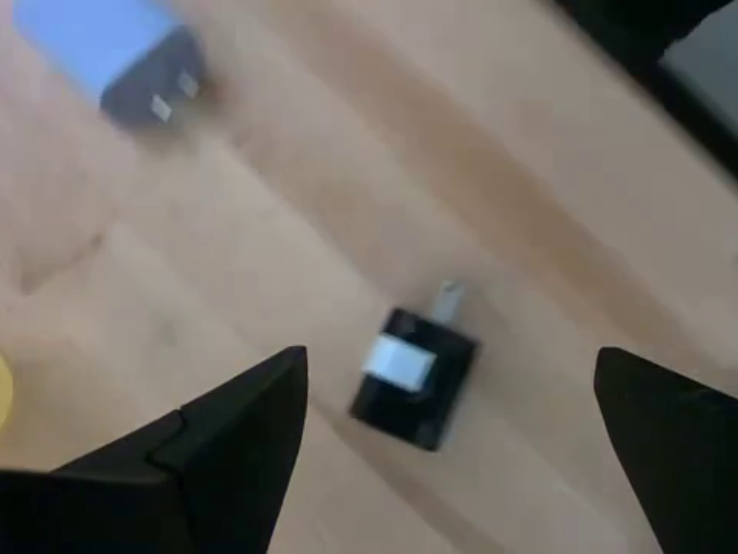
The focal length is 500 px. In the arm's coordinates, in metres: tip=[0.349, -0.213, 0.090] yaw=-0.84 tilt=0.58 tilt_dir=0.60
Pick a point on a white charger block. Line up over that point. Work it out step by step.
White charger block: at (117, 43)
Where the gripper would land: (428, 378)
Error right in the image ≈ -0.111 m
Error up in the image ≈ 0.119 m
Image right, in the arm's axes = (cos(yaw), sin(yaw)) = (cos(-0.84), sin(-0.84)) = (0.667, -0.745)
Image up, in the arm's axes = (-sin(yaw), cos(yaw)) = (0.745, 0.667)
Move = error right · image right + error up · image up = -0.111 · (0.667, -0.745) + 0.119 · (0.745, 0.667) = (0.015, 0.162) m
Target = tip + move = (0.349, -0.213) + (0.015, 0.162) = (0.364, -0.051) m
Distance to move = √(0.015² + 0.162²) = 0.163 m
Already lined up (within 0.02 m)? 0.163 ≥ 0.02, so no
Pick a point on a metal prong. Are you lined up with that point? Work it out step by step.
Metal prong: at (448, 299)
Where the gripper would land: (428, 378)
Error right in the image ≈ 0.012 m
Error up in the image ≈ 0.033 m
Image right, in the arm's axes = (cos(yaw), sin(yaw)) = (cos(-0.84), sin(-0.84)) = (0.667, -0.745)
Image up, in the arm's axes = (-sin(yaw), cos(yaw)) = (0.745, 0.667)
Move = error right · image right + error up · image up = 0.012 · (0.667, -0.745) + 0.033 · (0.745, 0.667) = (0.033, 0.013) m
Target = tip + move = (0.349, -0.213) + (0.033, 0.013) = (0.382, -0.200) m
Distance to move = √(0.033² + 0.013²) = 0.035 m
Lined up (within 0.02 m)? 0.035 ≥ 0.02, so no
